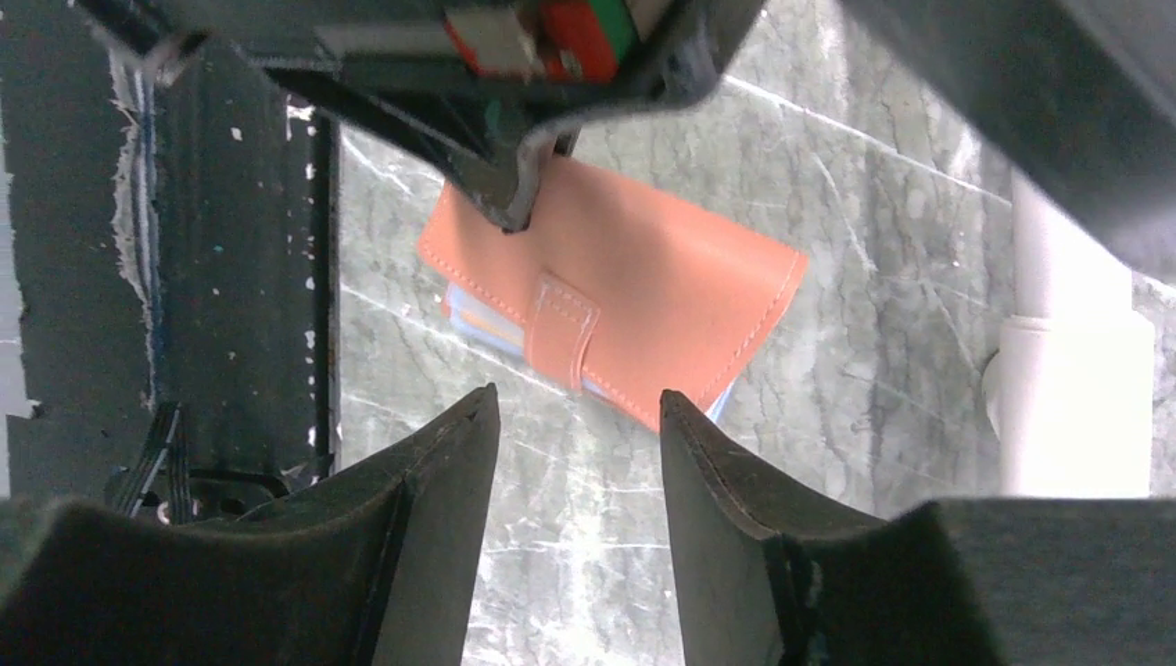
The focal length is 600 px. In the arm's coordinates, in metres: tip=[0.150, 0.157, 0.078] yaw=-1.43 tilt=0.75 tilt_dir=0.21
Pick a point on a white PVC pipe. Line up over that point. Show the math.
White PVC pipe: pixel (1067, 378)
Where the gripper would land: (588, 375)
Gap right in the image ≈ 0.128 m
Gap up in the image ≈ 0.005 m
Image right, in the arm's axes = (cos(yaw), sin(yaw)) = (cos(-1.43), sin(-1.43)) = (0.140, -0.990)
Image up, in the arm's axes = (-sin(yaw), cos(yaw)) = (0.990, 0.140)
Move = gap right × image right + gap up × image up = 0.128 × (0.140, -0.990) + 0.005 × (0.990, 0.140) = (0.023, -0.126) m
Goal = tip + move = (0.150, 0.157) + (0.023, -0.126) = (0.173, 0.031) m
Distance to move = √(0.023² + (-0.126)²) = 0.128 m
Already lined up (within 0.02 m)? 0.128 ≥ 0.02, so no
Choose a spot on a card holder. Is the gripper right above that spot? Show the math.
Card holder: pixel (634, 294)
Where the gripper would land: (588, 375)
Gap right in the image ≈ 0.014 m
Gap up in the image ≈ 0.025 m
Image right, in the arm's axes = (cos(yaw), sin(yaw)) = (cos(-1.43), sin(-1.43)) = (0.140, -0.990)
Image up, in the arm's axes = (-sin(yaw), cos(yaw)) = (0.990, 0.140)
Move = gap right × image right + gap up × image up = 0.014 × (0.140, -0.990) + 0.025 × (0.990, 0.140) = (0.027, -0.010) m
Goal = tip + move = (0.150, 0.157) + (0.027, -0.010) = (0.177, 0.147) m
Distance to move = √(0.027² + (-0.010)²) = 0.029 m
Lined up (within 0.02 m)? 0.029 ≥ 0.02, so no
